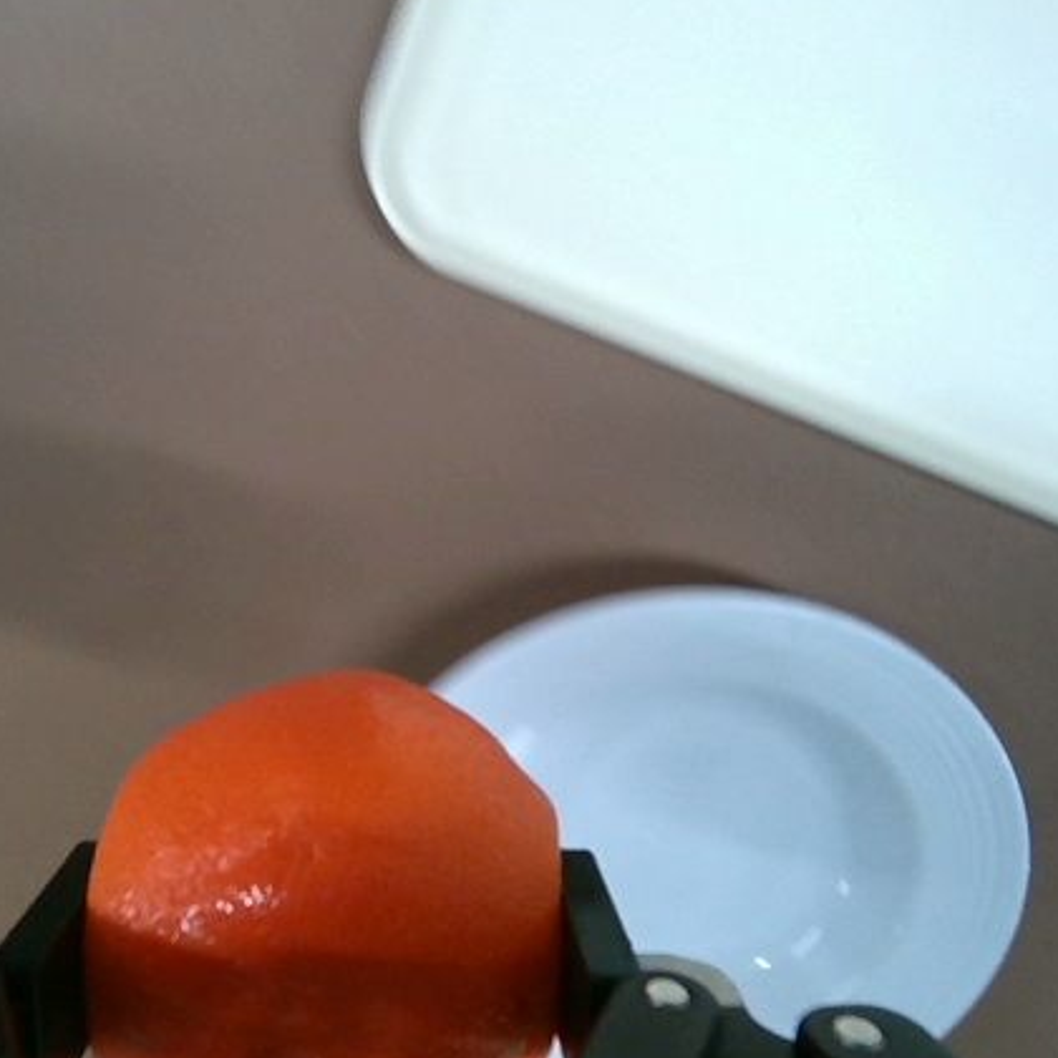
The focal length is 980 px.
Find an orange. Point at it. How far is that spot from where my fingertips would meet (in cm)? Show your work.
Where the fingertips would meet: pixel (334, 921), depth ~ 16.4 cm
Orange: pixel (323, 905), depth ~ 12.5 cm
Ahead = object depth - fingertip depth = 12.5 - 16.4 = -3.9 cm
Right of the fingertips ~ 0.1 cm
Down from the fingertips ~ -1.7 cm
Distance = sqrt(ahead**2 + right**2 + down**2) = sqrt((-3.9)**2 + 0.1**2 + (-1.7)**2) = 4.3 cm
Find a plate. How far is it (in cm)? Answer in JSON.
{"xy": [794, 799], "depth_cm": 33.1}
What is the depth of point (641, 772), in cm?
33.3
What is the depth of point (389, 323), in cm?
29.1
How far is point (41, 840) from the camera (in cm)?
36.6
